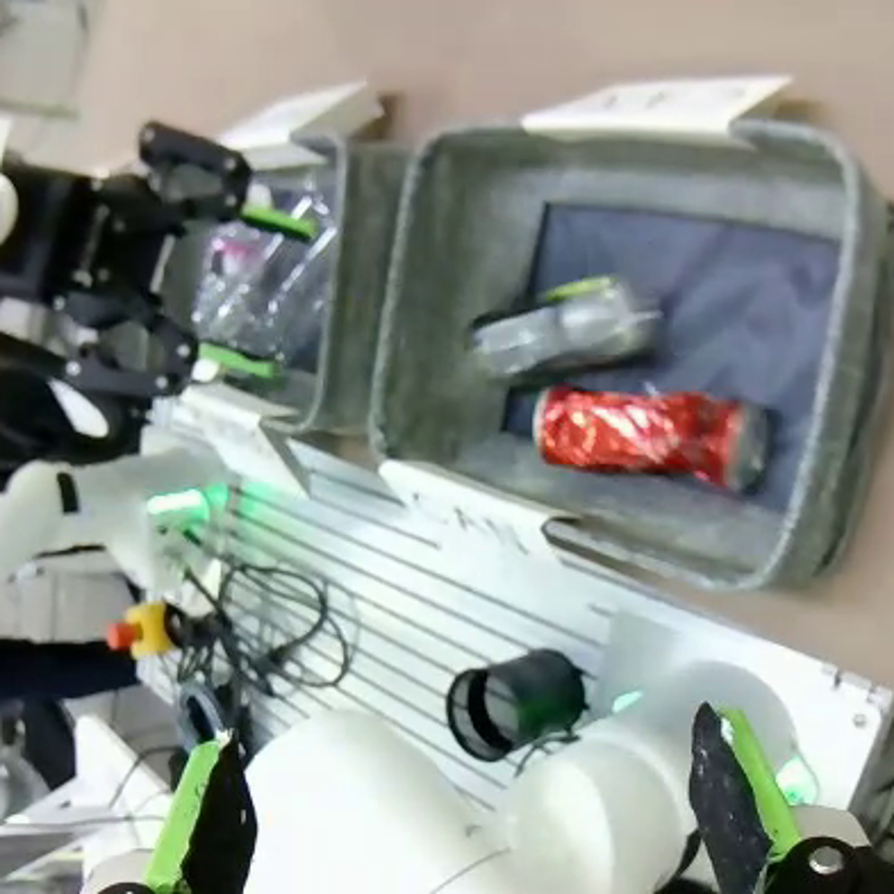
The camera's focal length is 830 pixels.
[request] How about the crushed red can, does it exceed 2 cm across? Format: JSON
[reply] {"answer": true}
